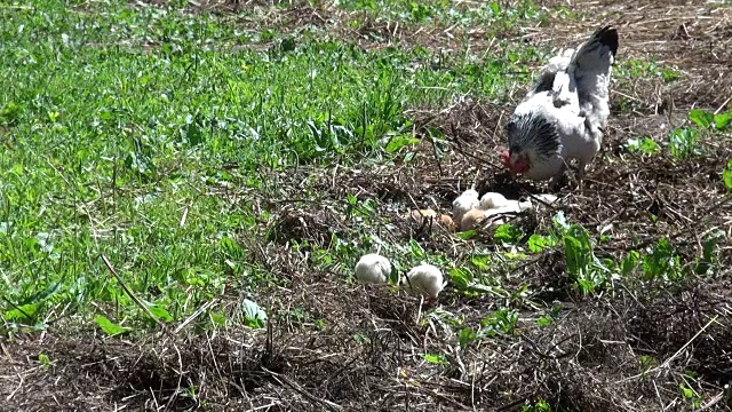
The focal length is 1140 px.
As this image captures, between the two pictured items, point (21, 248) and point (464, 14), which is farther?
point (464, 14)

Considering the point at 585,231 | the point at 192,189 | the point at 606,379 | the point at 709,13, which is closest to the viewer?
the point at 606,379

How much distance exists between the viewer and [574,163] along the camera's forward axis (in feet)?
20.2

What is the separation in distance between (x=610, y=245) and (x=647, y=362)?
1122 mm

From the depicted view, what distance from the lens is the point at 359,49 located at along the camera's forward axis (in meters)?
9.24

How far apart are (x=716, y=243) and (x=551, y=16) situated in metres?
6.58

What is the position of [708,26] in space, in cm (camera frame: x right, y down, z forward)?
(299, -156, 997)

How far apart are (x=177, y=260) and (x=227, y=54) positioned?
4.45m

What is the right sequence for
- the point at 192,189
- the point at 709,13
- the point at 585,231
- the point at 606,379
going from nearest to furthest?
the point at 606,379 → the point at 585,231 → the point at 192,189 → the point at 709,13

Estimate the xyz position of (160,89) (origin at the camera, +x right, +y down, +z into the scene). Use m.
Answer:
(-1.36, -0.77, 7.57)

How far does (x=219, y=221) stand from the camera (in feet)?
17.2

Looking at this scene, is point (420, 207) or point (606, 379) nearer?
point (606, 379)

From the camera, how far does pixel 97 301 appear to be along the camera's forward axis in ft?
14.0

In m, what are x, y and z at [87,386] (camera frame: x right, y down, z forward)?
(-0.91, 0.59, 3.72)

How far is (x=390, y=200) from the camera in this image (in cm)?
577

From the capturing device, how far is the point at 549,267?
4.73 m

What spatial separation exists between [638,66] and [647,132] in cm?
170

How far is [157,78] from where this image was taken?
25.8 ft

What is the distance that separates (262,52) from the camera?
30.4 feet

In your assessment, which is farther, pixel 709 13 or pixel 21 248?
pixel 709 13

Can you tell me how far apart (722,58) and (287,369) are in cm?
607

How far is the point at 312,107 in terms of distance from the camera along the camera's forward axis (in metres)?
7.09

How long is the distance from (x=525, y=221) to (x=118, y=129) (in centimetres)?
254
